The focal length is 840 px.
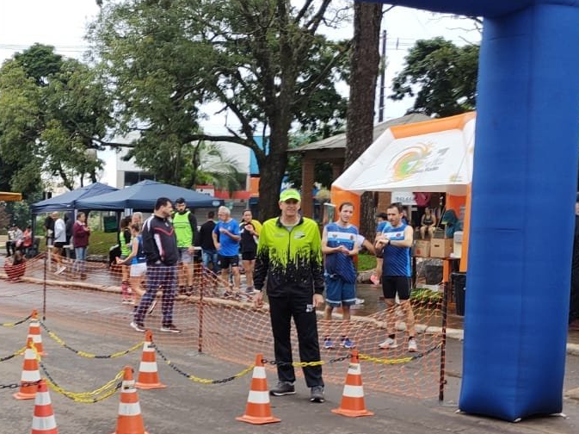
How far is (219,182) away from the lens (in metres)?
50.5

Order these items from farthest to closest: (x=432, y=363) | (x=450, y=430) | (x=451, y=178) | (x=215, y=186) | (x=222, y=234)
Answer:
(x=215, y=186) > (x=222, y=234) > (x=451, y=178) > (x=432, y=363) > (x=450, y=430)

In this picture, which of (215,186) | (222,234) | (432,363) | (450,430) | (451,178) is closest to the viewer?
(450,430)

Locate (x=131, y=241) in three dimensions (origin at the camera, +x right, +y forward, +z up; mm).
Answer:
(-3728, 19378, -573)

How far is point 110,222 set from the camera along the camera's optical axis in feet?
119

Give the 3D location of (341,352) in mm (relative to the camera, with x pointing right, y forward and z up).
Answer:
(637, 10631, -1712)

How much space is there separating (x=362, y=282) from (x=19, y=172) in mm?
26700

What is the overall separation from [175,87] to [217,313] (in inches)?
615

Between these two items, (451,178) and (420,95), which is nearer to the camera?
(451,178)

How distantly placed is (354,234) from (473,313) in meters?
4.25

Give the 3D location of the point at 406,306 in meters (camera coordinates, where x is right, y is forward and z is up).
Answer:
(1.53, 11.55, -1.21)

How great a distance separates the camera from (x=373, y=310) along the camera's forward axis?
15.6 m

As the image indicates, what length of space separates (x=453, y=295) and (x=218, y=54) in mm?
14932

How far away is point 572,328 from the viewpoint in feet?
43.8

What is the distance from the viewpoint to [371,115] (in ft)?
59.3

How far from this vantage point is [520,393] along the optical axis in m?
7.21

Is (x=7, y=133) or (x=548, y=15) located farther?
(x=7, y=133)

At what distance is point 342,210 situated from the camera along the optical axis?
13156 mm

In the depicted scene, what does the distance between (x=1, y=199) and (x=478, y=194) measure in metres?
35.7

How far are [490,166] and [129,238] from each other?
1372 centimetres

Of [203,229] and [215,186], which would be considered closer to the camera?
[203,229]

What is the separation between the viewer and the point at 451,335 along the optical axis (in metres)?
12.9

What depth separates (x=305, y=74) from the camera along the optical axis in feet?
106
